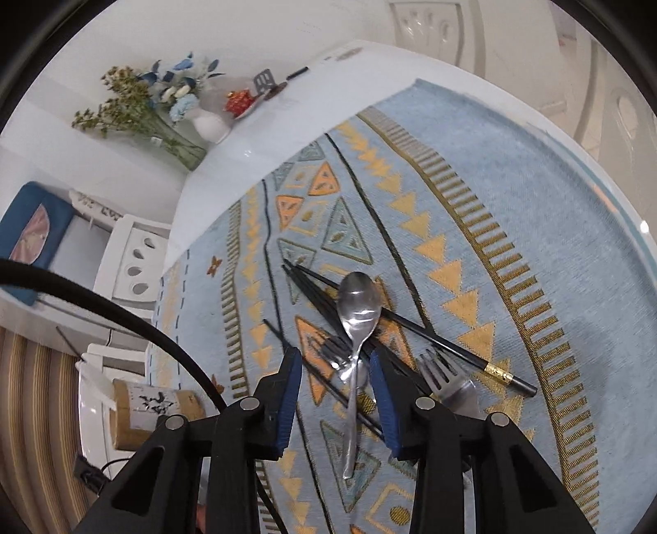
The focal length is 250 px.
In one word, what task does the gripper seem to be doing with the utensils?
Sorting

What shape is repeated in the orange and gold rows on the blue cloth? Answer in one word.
Triangles

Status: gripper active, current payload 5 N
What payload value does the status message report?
5 N

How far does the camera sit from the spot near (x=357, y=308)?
roughly 0.184 m

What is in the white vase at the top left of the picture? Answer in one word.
Flowers

